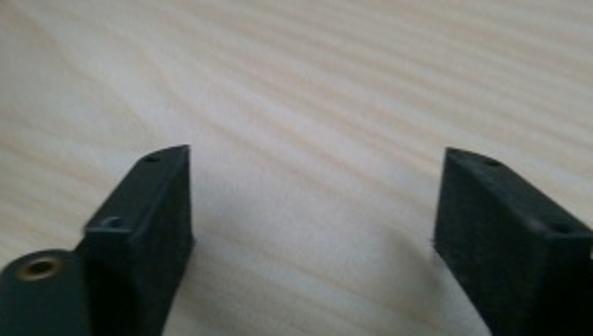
more distant of the surface at <562, 213> / the surface at <177, 281> - the surface at <177, 281>
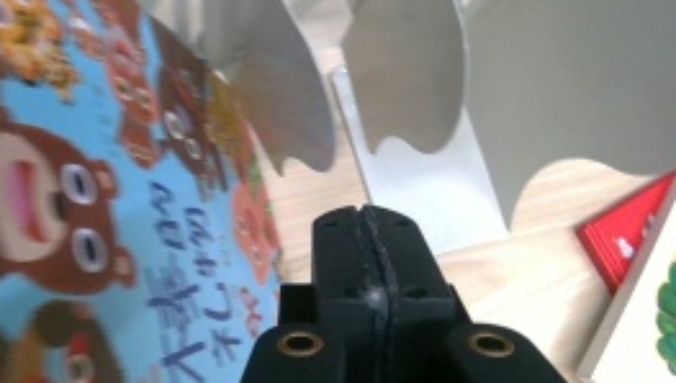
more distant of the picture book at pixel <24, 188> / the surface at <206, 160> - the surface at <206, 160>
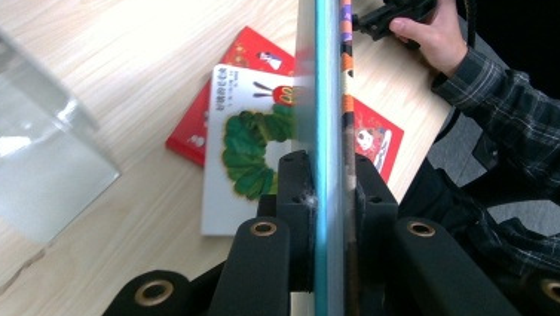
more distant of the surface at <394, 30> / the white caterpillar book at pixel <242, 152> - the surface at <394, 30>
